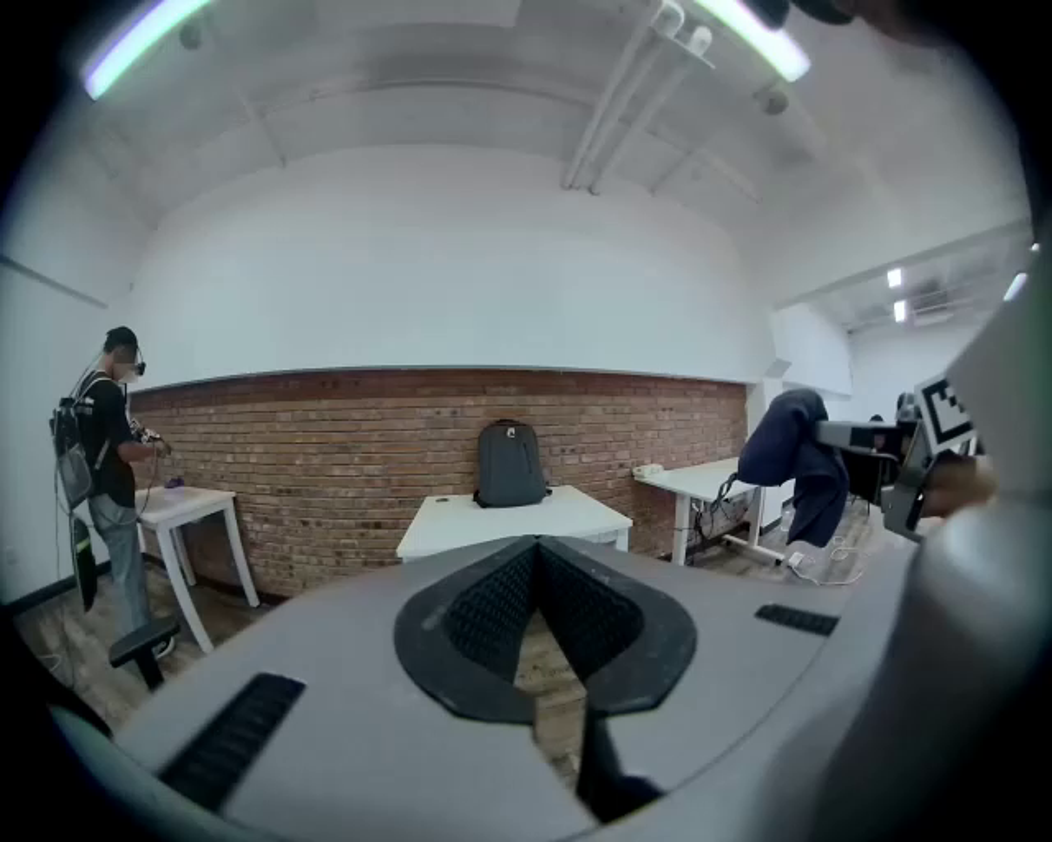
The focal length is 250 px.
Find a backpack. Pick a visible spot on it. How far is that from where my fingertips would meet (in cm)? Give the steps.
Where the fingertips would meet: pixel (545, 531), depth: about 11.0 cm
Backpack: pixel (510, 454), depth: about 109.8 cm
Ahead = object depth - fingertip depth = 109.8 - 11.0 = 98.8 cm
Right of the fingertips: about -8.8 cm
Down from the fingertips: about 11.1 cm
Total distance = sqrt(ahead^2 + right^2 + down^2) = sqrt(98.8^2 + (-8.8)^2 + 11.1^2) = 99.8 cm
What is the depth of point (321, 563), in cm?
103.3
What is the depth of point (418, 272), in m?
1.077
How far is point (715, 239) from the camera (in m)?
1.598
